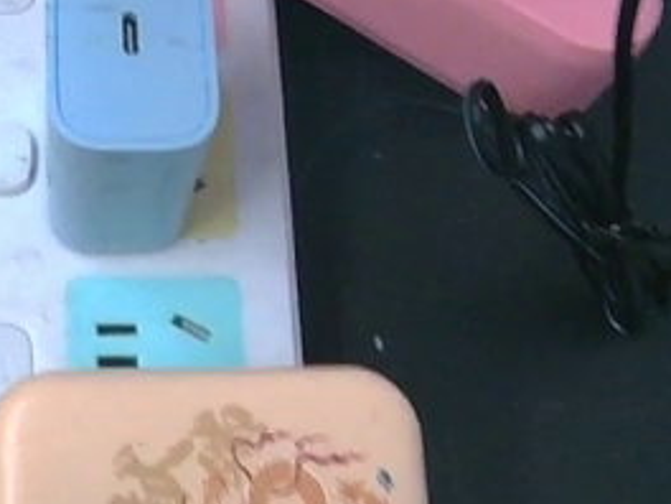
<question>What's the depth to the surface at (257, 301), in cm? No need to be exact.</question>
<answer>19 cm</answer>
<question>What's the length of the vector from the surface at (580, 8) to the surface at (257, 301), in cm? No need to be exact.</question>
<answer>8 cm</answer>
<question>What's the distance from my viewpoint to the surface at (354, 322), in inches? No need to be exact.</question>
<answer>9 in</answer>
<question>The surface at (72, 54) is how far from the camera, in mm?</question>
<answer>154 mm</answer>
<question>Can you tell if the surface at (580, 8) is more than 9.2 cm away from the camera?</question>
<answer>Yes</answer>
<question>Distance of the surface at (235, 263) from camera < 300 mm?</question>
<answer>Yes</answer>
